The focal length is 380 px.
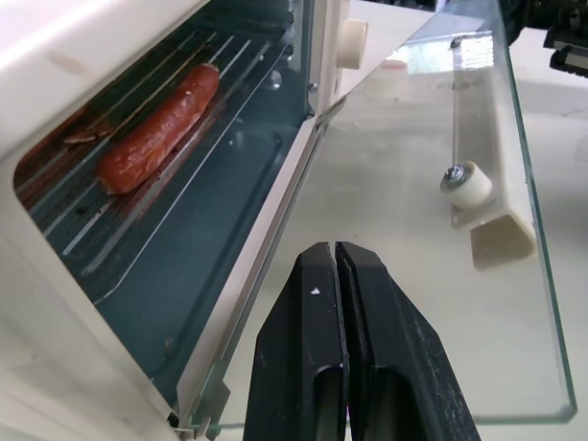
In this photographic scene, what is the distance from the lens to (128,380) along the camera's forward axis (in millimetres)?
111

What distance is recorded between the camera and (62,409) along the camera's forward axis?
0.320ft

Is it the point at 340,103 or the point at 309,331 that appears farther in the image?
the point at 340,103

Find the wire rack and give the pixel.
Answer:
(197, 169)

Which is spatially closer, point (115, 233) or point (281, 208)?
point (115, 233)

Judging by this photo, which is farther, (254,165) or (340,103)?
(340,103)

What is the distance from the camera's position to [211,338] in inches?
6.84

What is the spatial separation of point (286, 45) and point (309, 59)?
1.9 cm

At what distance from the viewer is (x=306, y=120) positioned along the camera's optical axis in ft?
0.97

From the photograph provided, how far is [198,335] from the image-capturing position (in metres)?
0.18

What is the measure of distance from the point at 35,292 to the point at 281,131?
0.25 meters

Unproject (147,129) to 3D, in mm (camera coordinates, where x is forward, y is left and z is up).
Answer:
(185, 72, 45)

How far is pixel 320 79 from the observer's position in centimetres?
28.1

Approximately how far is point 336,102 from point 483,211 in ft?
0.80

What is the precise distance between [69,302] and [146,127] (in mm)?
124

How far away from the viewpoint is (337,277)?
78 mm

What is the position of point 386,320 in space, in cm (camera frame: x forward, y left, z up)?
(6.6, -1.6, -1.8)

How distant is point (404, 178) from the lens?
0.991 ft
